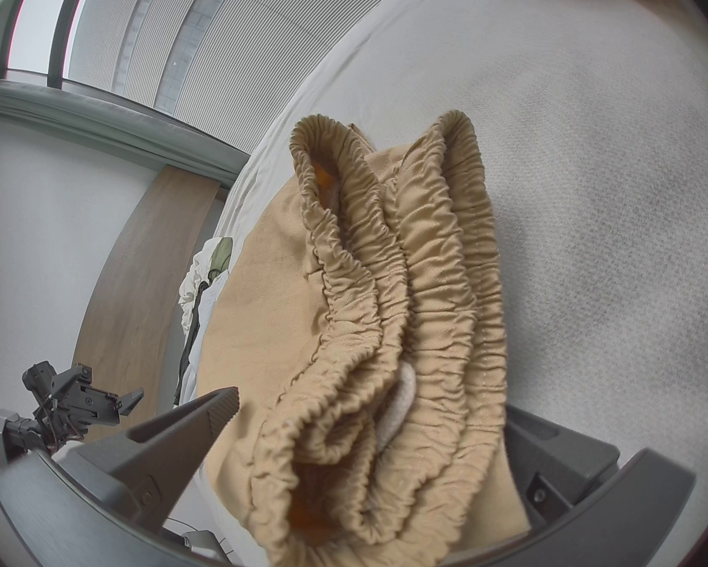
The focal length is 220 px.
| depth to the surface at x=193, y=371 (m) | 0.359 |
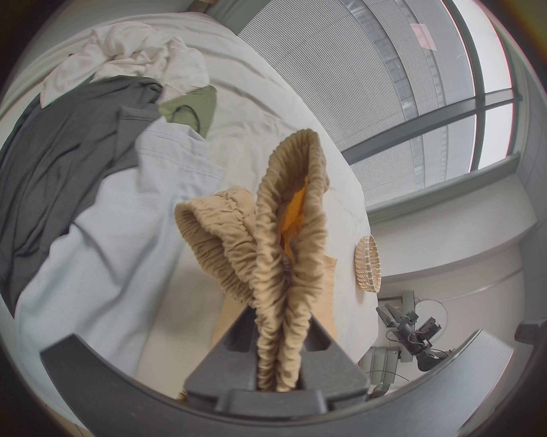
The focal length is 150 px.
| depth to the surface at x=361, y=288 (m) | 0.573 |
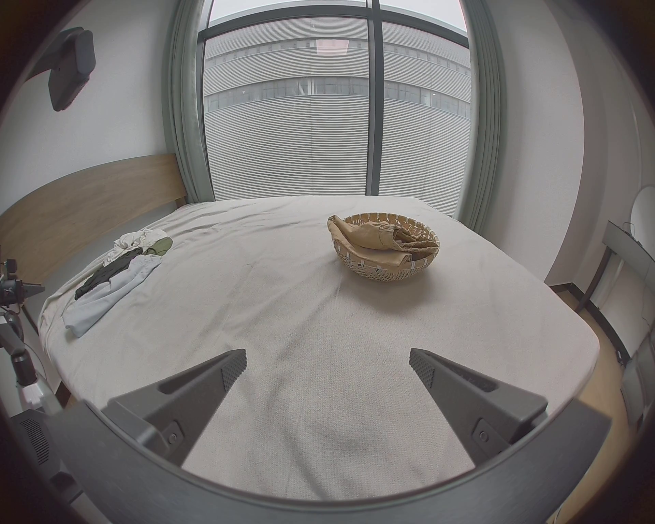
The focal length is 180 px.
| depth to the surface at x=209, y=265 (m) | 0.463 |
